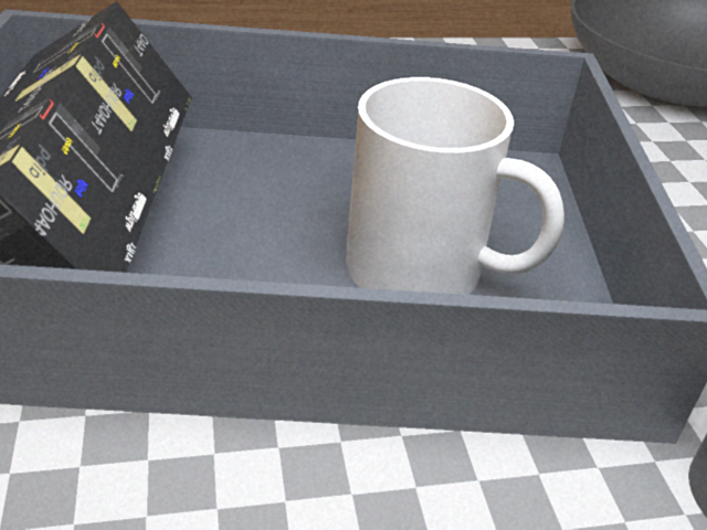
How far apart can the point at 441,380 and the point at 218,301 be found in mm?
101

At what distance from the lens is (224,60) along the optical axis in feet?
1.71

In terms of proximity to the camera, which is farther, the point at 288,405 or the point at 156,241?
the point at 156,241

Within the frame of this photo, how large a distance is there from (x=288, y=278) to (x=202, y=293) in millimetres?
123

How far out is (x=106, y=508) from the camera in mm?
318

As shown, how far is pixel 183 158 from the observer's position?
1.708ft

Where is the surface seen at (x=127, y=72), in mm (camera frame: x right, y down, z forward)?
(-126, -108, 446)

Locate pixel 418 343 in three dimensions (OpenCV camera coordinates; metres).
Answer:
(0.027, 0.033, 0.328)

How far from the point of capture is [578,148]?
51.7 centimetres

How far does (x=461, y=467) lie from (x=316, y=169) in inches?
9.52

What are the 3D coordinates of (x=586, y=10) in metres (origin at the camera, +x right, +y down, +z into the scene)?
(0.202, -0.221, 0.694)

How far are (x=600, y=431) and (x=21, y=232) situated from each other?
0.870 feet

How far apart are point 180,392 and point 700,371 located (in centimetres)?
22.2

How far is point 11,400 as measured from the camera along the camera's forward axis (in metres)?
0.35

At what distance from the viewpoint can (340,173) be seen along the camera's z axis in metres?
0.52

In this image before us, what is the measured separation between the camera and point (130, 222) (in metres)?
0.39

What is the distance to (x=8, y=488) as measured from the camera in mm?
322

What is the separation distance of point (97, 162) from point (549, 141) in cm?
31.3

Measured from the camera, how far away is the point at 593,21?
702 mm
